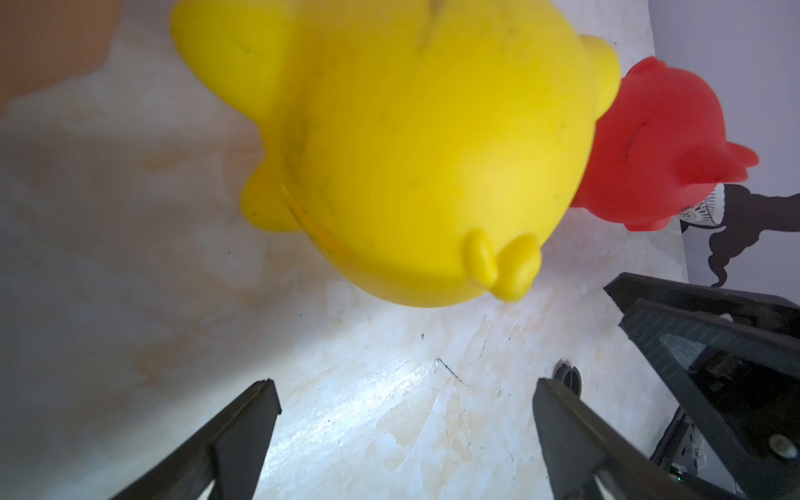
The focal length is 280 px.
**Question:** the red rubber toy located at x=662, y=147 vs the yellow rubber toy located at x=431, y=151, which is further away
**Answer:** The red rubber toy.

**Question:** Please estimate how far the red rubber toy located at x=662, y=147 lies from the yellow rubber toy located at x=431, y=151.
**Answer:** About 8.8 in.

